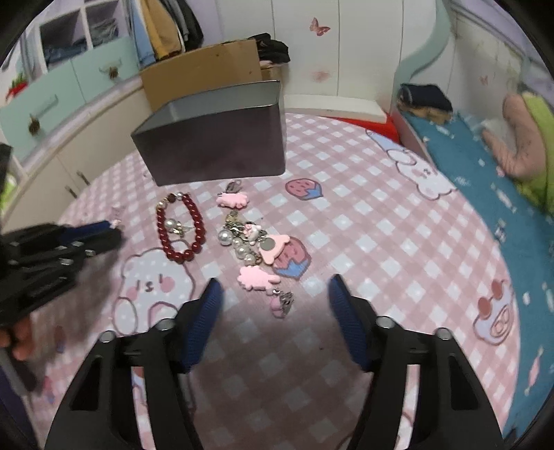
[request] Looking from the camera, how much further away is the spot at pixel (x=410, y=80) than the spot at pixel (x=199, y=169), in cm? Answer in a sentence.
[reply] The depth of the spot at pixel (x=410, y=80) exceeds that of the spot at pixel (x=199, y=169) by 72.3 centimetres.
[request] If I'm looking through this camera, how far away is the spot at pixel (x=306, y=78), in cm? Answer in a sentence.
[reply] The range from the camera to the spot at pixel (x=306, y=78) is 115.2 centimetres.
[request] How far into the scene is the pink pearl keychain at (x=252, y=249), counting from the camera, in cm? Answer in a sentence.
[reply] The pink pearl keychain at (x=252, y=249) appears at a camera distance of 14.9 centimetres.
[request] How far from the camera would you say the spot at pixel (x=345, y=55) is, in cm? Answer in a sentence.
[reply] From the lens, the spot at pixel (x=345, y=55) is about 95.2 centimetres away.
